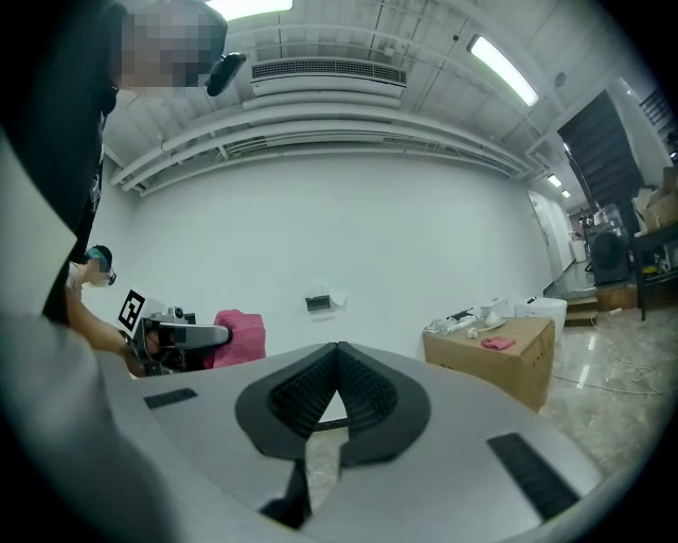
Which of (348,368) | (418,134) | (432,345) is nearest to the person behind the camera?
(348,368)

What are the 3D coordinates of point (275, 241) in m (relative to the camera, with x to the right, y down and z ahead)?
(-0.497, -0.209, 1.168)

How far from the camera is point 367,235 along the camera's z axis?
1254 millimetres

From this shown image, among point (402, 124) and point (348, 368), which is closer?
point (348, 368)

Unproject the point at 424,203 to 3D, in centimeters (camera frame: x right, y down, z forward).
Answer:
(80.9, -63.5, 139.0)

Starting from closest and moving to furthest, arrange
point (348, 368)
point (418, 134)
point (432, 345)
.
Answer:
point (348, 368) < point (432, 345) < point (418, 134)

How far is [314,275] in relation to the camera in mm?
1155

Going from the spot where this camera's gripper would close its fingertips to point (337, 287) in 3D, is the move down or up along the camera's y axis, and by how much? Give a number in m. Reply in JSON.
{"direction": "down", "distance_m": 0.088}

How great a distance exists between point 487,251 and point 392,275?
124.9 centimetres

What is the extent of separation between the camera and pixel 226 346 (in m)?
0.17

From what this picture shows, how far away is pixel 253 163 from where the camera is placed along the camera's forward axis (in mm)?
1271

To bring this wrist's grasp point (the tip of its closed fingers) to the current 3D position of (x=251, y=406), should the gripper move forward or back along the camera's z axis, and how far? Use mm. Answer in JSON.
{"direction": "back", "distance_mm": 64}

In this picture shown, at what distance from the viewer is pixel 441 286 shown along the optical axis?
4.105 ft

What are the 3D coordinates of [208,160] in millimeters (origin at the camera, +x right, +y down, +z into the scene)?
(-1402, -1141, 1210)

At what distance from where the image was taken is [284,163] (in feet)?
4.26

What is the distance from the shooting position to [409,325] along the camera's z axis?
3.816 ft

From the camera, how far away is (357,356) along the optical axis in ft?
0.28

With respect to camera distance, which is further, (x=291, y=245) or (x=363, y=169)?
(x=363, y=169)

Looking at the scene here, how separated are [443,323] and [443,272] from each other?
0.46m

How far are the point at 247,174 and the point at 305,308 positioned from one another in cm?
132.0

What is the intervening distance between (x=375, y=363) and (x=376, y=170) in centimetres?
169.0

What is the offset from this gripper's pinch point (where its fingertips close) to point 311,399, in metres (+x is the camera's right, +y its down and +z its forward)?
(-0.010, 0.023, -0.029)

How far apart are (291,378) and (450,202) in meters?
1.98

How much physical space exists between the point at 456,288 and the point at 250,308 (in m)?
1.72

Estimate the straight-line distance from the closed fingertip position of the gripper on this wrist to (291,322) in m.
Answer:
1.08

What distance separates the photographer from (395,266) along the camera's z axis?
4.049 feet
